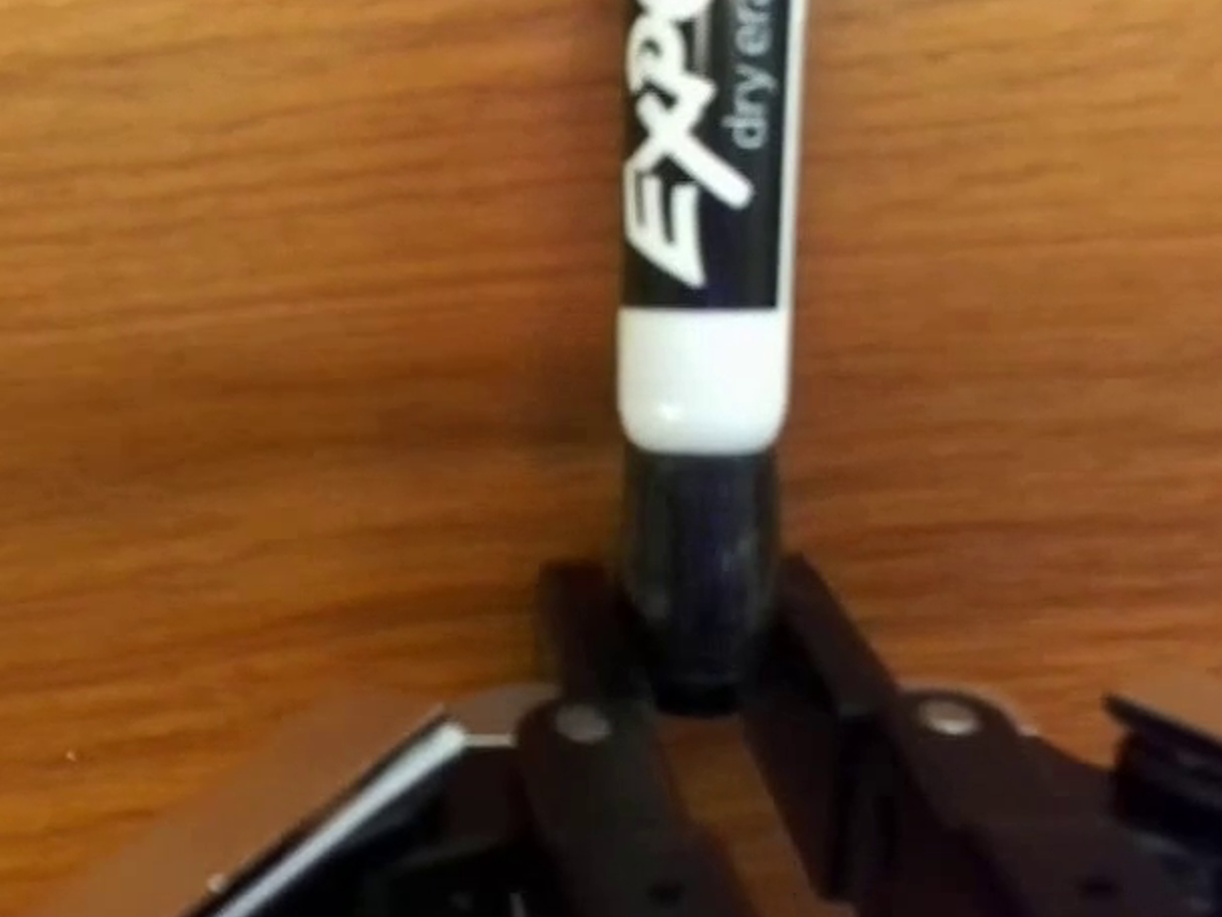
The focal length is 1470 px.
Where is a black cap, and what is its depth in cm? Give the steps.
Pixel: (696, 497)
Opposite edges: (694, 709), (702, 457)
Size in pixels = √((702 - 694)² + (709 - 457)²) = 252 px
Actual size ≈ 2.7 cm
Distance = focal length · actual size / size in pixels = 1470 · 2.7 / 252 = 15.8 cm
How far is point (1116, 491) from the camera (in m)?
0.17
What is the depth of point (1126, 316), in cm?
16.7
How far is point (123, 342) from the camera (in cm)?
17.6
